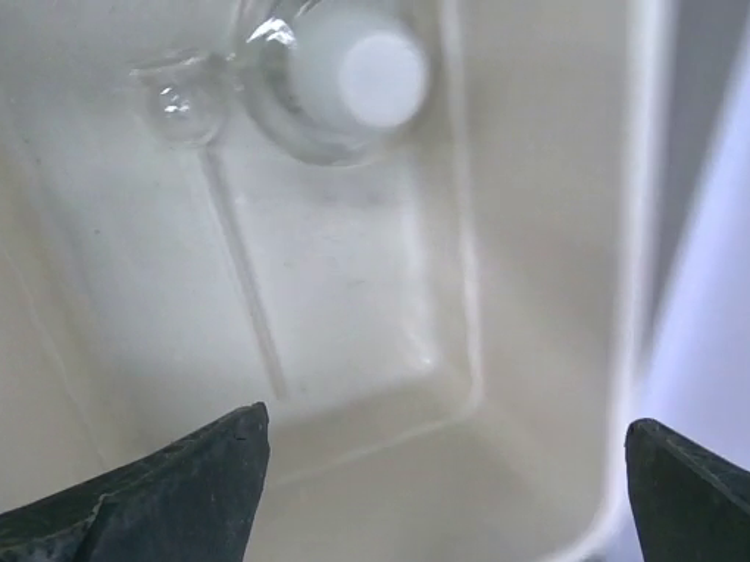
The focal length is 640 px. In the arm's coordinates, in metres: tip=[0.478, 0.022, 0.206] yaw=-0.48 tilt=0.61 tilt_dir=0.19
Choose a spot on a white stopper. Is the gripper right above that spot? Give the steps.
White stopper: at (359, 72)
Where the gripper would land: (254, 216)
Gap right in the image ≈ 0.018 m
Gap up in the image ≈ 0.069 m
Image right, in the arm's axes = (cos(yaw), sin(yaw)) = (cos(-0.48), sin(-0.48)) = (0.887, -0.462)
Image up, in the arm's axes = (-sin(yaw), cos(yaw)) = (0.462, 0.887)
Move = gap right * image right + gap up * image up = 0.018 * (0.887, -0.462) + 0.069 * (0.462, 0.887) = (0.048, 0.053) m
New position = tip + move = (0.478, 0.022) + (0.048, 0.053) = (0.526, 0.075) m
Distance to move = sqrt(0.048^2 + 0.053^2) = 0.072 m
Lined up (within 0.02 m)? 0.072 >= 0.02, so no
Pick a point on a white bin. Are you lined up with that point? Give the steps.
White bin: at (455, 327)
Where the gripper would land: (254, 216)
Gap right in the image ≈ 0.091 m
Gap up in the image ≈ -0.066 m
Image right, in the arm's axes = (cos(yaw), sin(yaw)) = (cos(-0.48), sin(-0.48)) = (0.887, -0.462)
Image up, in the arm's axes = (-sin(yaw), cos(yaw)) = (0.462, 0.887)
Move = gap right * image right + gap up * image up = 0.091 * (0.887, -0.462) + (-0.066) * (0.462, 0.887) = (0.050, -0.101) m
New position = tip + move = (0.478, 0.022) + (0.050, -0.101) = (0.528, -0.079) m
Distance to move = sqrt(0.050^2 + (-0.101)^2) = 0.113 m
Lined up (within 0.02 m)? 0.113 >= 0.02, so no
